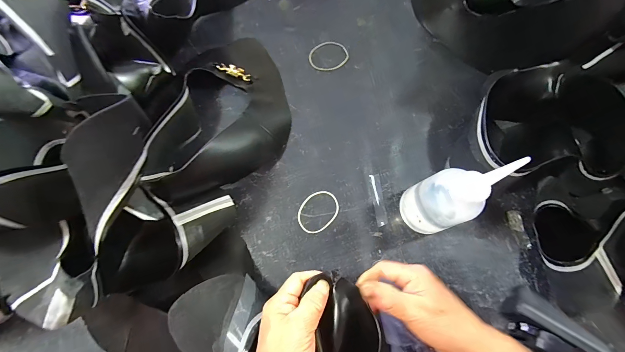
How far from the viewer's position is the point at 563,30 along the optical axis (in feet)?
1.031

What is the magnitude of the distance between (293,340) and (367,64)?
0.384m

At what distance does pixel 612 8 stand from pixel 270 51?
0.403 meters

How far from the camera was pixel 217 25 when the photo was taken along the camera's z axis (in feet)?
1.435

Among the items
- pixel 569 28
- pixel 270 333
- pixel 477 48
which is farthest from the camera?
pixel 477 48

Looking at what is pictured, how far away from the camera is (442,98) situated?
40.4cm

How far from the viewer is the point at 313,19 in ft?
1.470

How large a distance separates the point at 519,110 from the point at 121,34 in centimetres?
53.5

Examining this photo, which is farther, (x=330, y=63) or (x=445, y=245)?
(x=330, y=63)

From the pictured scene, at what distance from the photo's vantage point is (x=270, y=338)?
0.717 feet

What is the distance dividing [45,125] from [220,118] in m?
0.190

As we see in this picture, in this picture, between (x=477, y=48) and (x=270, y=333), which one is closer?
(x=270, y=333)

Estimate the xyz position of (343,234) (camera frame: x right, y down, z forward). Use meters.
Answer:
(0.041, 0.076, 0.344)

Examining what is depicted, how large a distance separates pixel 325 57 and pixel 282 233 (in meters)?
0.284

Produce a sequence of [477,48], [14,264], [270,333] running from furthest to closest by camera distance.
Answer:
[477,48] → [14,264] → [270,333]

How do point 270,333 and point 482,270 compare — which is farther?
point 482,270

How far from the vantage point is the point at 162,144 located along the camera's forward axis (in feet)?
1.155

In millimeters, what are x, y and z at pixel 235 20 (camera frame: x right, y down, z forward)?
(-128, -258, 439)

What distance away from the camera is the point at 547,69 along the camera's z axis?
0.317 metres

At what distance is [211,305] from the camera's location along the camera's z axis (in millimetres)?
259

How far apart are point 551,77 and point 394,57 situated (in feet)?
0.656

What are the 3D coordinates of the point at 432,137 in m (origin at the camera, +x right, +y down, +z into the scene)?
(0.177, -0.056, 0.387)

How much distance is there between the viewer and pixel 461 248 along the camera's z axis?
0.341 m
